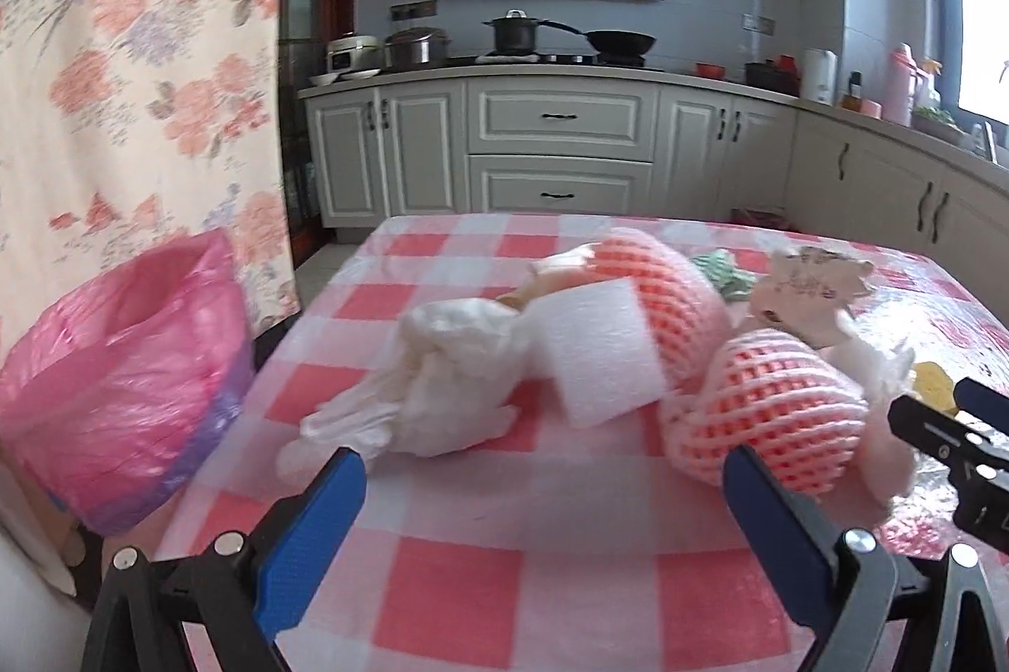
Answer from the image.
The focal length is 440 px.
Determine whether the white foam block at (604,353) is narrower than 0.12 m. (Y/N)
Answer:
Y
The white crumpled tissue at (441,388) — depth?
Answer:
19.5 cm
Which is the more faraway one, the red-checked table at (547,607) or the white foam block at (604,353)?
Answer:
the white foam block
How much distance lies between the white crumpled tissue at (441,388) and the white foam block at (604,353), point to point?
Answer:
7.5 cm
